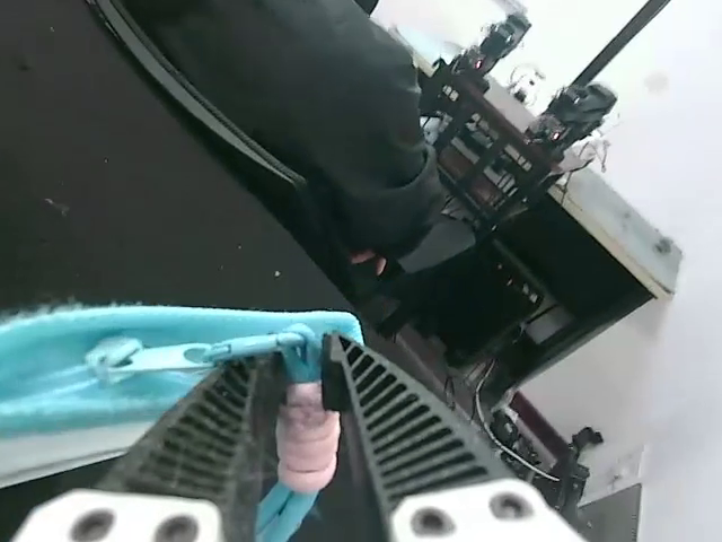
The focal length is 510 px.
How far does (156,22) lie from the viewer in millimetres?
548

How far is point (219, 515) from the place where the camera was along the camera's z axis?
7.5 centimetres

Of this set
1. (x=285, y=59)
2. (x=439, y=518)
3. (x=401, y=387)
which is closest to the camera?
(x=439, y=518)

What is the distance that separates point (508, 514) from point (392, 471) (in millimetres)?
19

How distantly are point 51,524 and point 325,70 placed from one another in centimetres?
52.9

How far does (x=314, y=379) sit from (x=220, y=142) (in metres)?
0.46

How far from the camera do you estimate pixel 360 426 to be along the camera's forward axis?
9.6 cm

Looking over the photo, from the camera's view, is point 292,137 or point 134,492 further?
point 292,137

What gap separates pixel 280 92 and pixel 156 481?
0.52 m

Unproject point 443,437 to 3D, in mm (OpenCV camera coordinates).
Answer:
(13, 30, 91)

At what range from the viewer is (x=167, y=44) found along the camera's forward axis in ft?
1.82

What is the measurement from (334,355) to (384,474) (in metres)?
0.04

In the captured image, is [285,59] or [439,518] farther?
[285,59]

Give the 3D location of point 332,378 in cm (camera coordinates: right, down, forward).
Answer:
(-0.9, 2.5, 12.0)

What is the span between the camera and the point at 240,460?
90mm

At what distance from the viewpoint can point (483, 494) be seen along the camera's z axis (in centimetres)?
7.8

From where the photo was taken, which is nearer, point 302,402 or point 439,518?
point 439,518

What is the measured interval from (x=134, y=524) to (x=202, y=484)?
0.047 feet

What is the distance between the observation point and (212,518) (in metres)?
0.07

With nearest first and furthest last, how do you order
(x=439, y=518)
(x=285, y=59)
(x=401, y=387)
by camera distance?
(x=439, y=518) → (x=401, y=387) → (x=285, y=59)

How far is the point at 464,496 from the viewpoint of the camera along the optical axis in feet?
0.25

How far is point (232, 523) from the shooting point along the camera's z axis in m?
0.08

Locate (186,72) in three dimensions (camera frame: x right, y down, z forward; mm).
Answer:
(-202, -217, 559)
